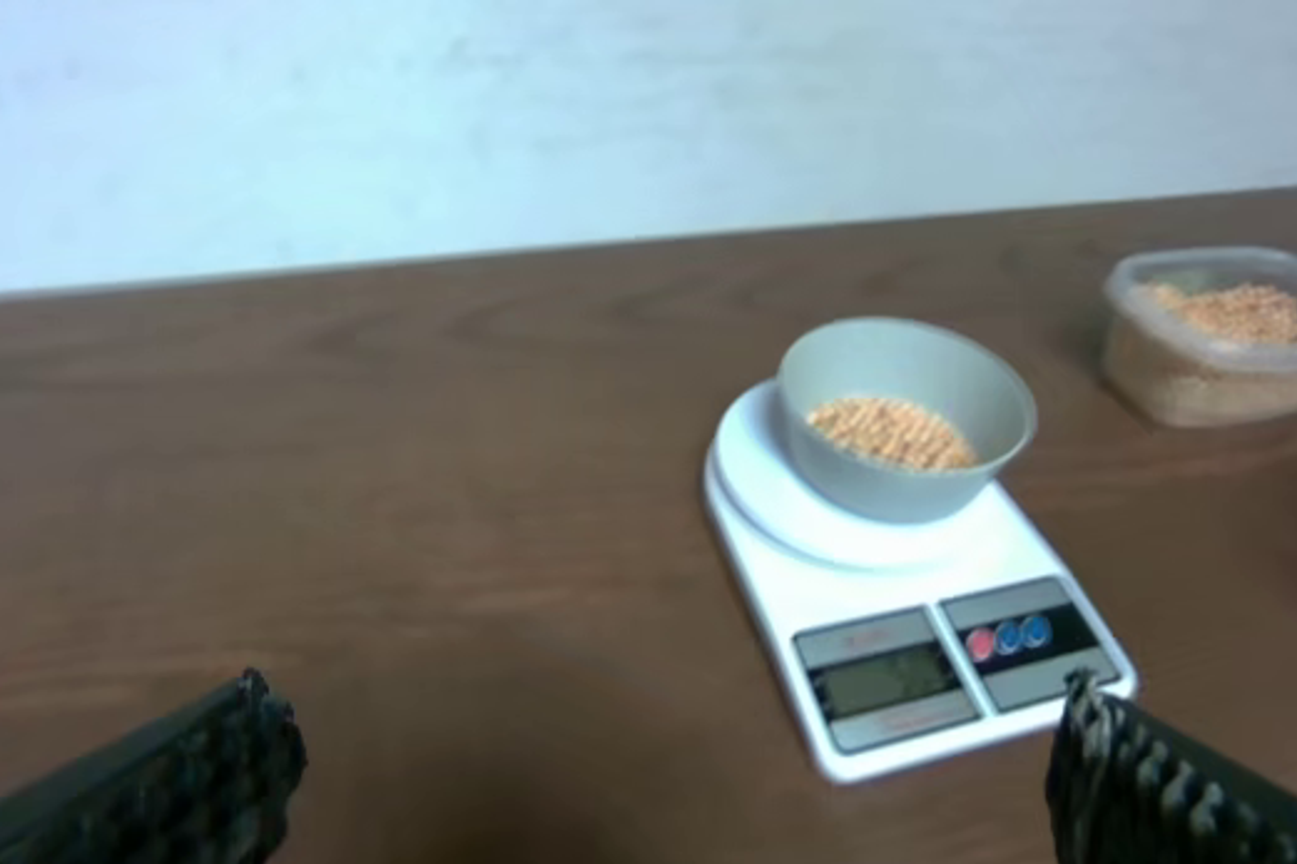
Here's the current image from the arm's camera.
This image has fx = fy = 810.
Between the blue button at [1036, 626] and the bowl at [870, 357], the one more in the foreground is the blue button.
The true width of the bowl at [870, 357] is 0.115 meters.
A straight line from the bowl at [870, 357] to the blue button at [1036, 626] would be 0.156 meters long.
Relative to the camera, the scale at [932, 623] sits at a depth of 0.359 meters.
